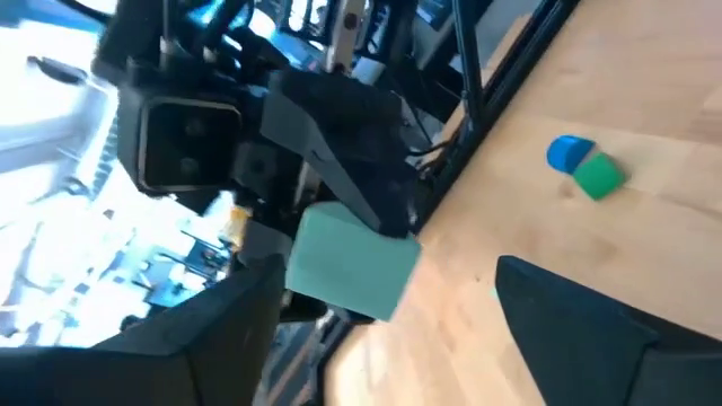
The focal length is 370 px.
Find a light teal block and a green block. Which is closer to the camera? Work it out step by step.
Light teal block: at (352, 264), depth ≈ 11.2 cm
Green block: at (598, 175), depth ≈ 31.0 cm
Depths: 11.2 < 31.0
Closer: light teal block
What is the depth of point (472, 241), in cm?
45.7
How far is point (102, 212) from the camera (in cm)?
373.1
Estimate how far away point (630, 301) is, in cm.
25.5
